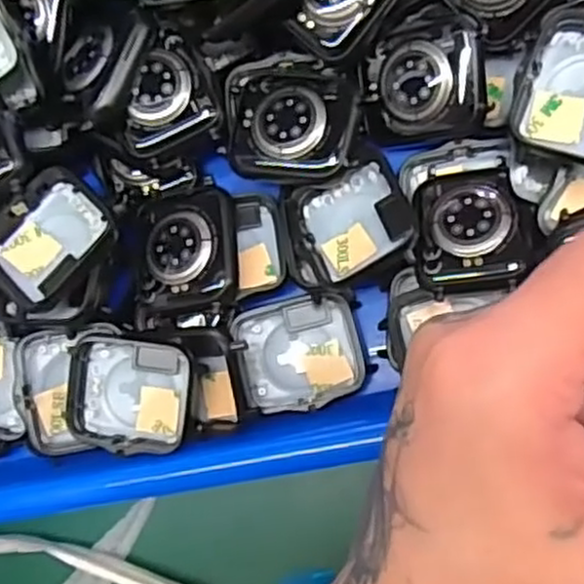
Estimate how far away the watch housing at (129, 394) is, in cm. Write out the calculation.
Edge pixels: (69, 394), (190, 394)
Real size ≈ 4.1 cm
Apparent size = 190 − 69 = 121 px
Focal length ≈ 740 px
Distance from the camera = focal length × real size / apparent size = 740 × 4.1 / 121 = 25.1 cm
